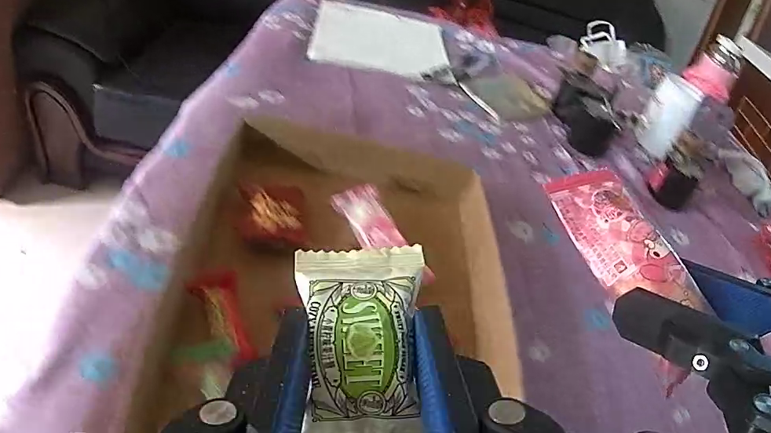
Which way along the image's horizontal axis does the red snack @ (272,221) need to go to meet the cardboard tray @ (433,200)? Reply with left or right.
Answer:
right
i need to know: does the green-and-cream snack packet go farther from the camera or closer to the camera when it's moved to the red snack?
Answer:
farther
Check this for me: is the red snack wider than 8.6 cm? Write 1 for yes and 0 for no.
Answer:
0
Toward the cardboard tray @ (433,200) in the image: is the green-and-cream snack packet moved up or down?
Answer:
up
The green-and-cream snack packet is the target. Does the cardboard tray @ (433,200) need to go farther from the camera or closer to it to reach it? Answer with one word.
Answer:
closer
